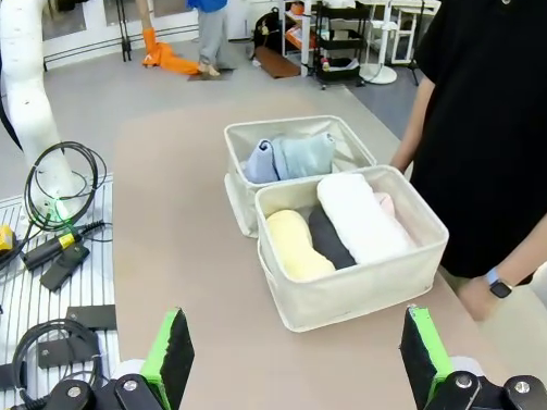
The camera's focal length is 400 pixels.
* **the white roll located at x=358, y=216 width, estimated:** 91 mm.
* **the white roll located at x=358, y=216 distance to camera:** 659 mm.
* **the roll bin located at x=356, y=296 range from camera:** 604 mm.
